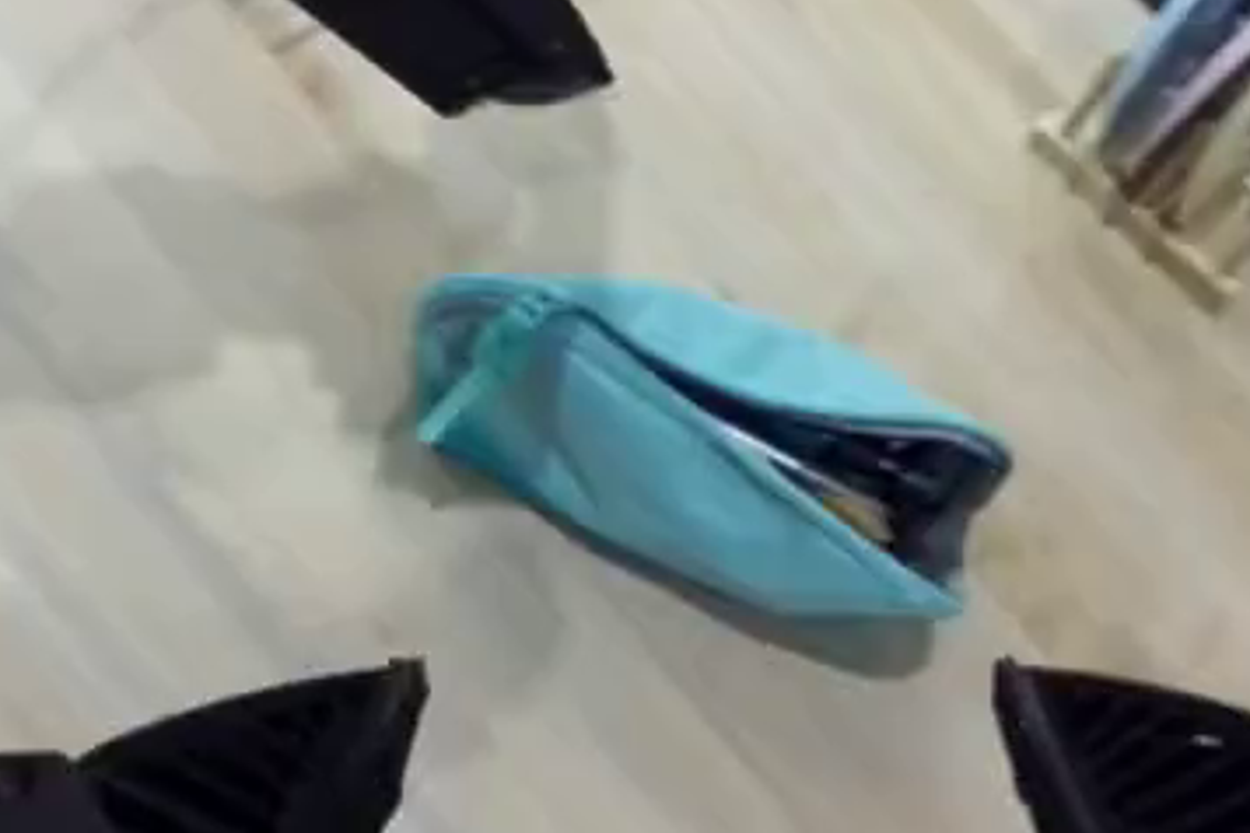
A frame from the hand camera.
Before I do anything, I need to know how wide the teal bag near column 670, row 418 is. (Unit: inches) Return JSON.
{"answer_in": 4.0}
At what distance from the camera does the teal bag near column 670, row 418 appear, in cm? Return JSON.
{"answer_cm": 45.1}
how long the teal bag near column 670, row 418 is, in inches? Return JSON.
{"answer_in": 8.8}
